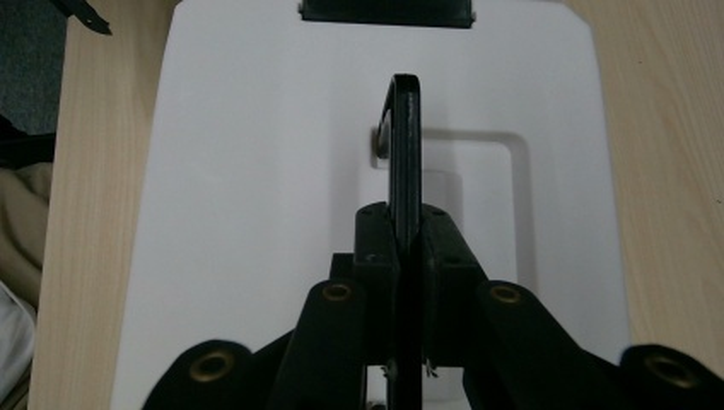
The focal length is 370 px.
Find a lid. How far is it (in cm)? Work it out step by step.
Position in the image: (258, 171)
Opposite edges: (141, 206), (608, 160)
Apparent size = sqrt((608 - 141)^2 + (206 - 160)^2) = 469 px
Actual size: about 15.6 cm
Distance = focal length * actual size / apparent size = 370 * 15.6 / 469 = 12.3 cm
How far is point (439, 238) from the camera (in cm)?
8.6
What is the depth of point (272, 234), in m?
0.113
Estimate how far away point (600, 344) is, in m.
0.111
